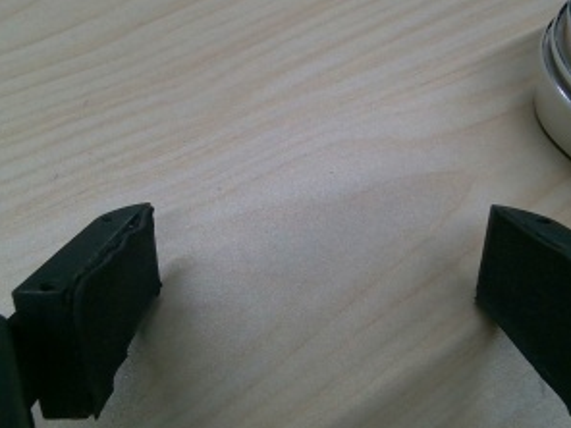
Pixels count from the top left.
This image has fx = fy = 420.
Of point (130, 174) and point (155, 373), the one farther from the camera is point (130, 174).
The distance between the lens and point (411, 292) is 4 inches.
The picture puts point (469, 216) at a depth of 4 inches.
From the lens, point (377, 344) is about 4 inches away.
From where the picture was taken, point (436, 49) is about 6 inches away.
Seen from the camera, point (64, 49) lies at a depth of 6 inches.
